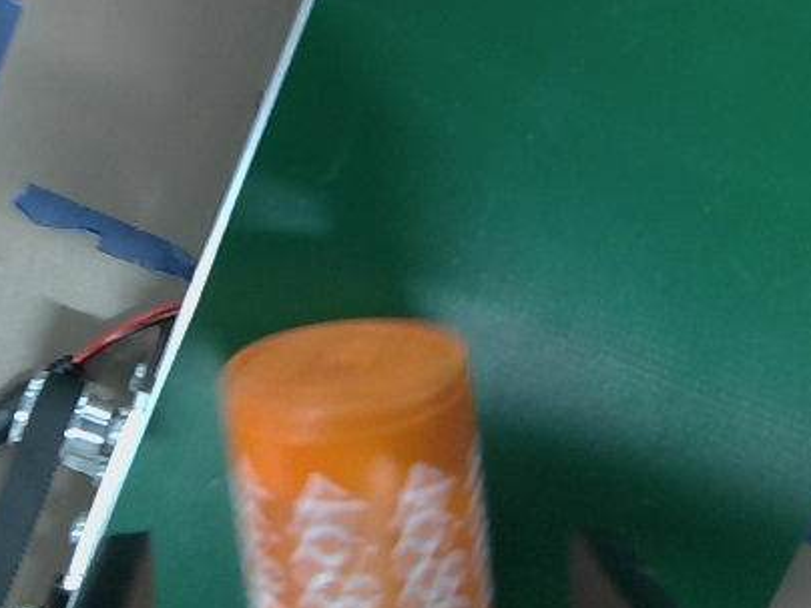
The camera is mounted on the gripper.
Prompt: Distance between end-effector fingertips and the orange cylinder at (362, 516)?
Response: 10 mm

